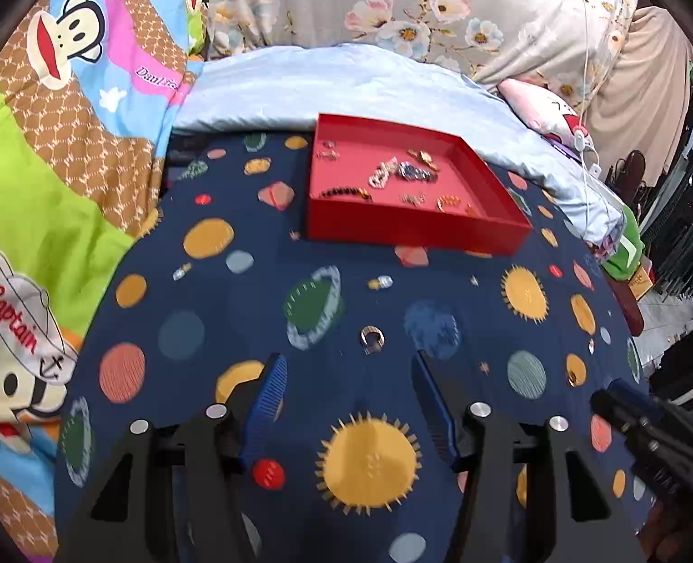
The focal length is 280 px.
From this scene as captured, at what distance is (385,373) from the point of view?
0.19m

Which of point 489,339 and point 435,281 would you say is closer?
point 489,339

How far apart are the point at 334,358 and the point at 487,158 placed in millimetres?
461

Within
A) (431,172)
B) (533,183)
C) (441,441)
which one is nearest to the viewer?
(441,441)

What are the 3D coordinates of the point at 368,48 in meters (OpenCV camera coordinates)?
(0.085, -0.925, 0.826)

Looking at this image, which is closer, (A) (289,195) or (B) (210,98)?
(A) (289,195)

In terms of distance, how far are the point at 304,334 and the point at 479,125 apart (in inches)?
25.47

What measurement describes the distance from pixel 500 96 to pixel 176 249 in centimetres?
132.3

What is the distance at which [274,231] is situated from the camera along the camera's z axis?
0.871 feet

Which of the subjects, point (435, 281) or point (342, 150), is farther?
point (342, 150)

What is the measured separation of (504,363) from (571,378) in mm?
97

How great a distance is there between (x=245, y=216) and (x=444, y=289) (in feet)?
0.70

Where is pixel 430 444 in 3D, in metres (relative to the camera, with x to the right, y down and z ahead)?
(0.058, 0.113, 0.164)

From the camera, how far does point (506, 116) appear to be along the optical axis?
0.77m

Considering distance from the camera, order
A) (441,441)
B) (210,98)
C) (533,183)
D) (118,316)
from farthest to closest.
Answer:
(533,183) → (210,98) → (118,316) → (441,441)

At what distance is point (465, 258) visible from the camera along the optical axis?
27.9 cm

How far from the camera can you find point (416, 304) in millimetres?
236

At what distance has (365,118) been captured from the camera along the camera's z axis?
37.7 cm

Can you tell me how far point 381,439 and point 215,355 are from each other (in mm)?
130

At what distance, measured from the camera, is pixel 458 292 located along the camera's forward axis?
0.25 meters

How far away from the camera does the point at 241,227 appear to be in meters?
0.26

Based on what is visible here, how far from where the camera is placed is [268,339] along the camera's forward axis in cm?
19.7

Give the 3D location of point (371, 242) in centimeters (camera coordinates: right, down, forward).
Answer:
(2.4, -3.7, 26.7)
